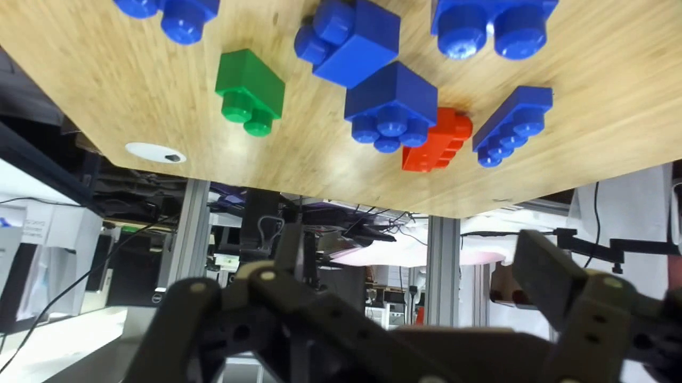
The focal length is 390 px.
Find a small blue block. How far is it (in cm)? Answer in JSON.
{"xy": [514, 123], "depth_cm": 35.7}
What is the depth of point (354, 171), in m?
0.64
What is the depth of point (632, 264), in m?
0.95
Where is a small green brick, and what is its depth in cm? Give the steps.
Location: (249, 86)
Edge pixels: (219, 66), (276, 118)
Apparent span = sqrt((276 - 219)**2 + (118 - 66)**2) = 77 px
Actual span ~ 6.7 cm
Distance from the camera = focal length * actual span / apparent span = 390 * 6.7 / 77 = 33.9 cm
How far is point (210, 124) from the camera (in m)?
0.50
